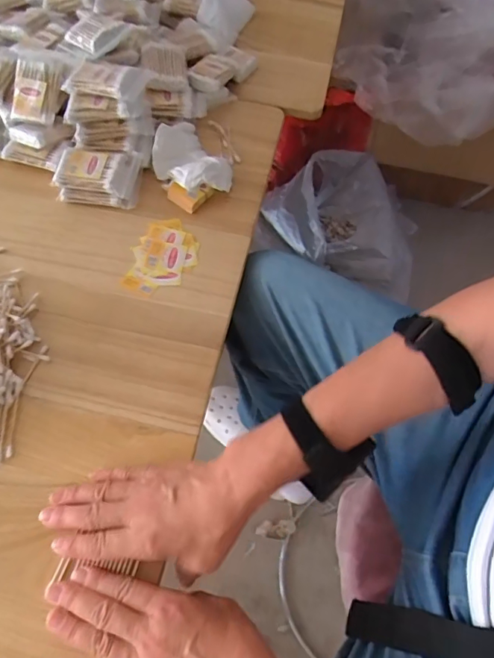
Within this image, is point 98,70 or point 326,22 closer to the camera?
point 98,70

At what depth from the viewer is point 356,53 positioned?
945mm

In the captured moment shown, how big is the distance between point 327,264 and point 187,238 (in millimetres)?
472

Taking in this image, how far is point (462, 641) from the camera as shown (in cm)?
32.5

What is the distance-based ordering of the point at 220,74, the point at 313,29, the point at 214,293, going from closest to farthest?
the point at 214,293 → the point at 220,74 → the point at 313,29

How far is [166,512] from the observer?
0.370 metres

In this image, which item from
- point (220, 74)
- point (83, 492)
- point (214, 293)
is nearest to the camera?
point (83, 492)

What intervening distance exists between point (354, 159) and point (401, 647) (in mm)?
843

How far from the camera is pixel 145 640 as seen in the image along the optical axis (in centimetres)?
34.8

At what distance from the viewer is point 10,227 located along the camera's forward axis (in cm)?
56.0

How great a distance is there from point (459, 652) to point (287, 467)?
17.1 cm

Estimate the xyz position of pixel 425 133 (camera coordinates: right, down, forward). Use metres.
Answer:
(0.347, -0.379, 0.917)

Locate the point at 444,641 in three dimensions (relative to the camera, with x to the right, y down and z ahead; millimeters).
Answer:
(143, 226, 341)

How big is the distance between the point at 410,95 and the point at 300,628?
0.967m

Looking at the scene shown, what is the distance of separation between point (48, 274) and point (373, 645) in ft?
1.602

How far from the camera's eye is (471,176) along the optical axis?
3.408 feet

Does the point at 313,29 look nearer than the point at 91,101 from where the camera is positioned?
No

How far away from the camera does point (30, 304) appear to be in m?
0.508

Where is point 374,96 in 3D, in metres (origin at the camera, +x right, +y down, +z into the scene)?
(0.237, -0.431, 0.874)

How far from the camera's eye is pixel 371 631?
40.5 cm

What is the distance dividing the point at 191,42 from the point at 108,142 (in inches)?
9.22

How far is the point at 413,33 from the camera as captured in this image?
0.887 meters

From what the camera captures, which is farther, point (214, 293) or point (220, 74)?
point (220, 74)
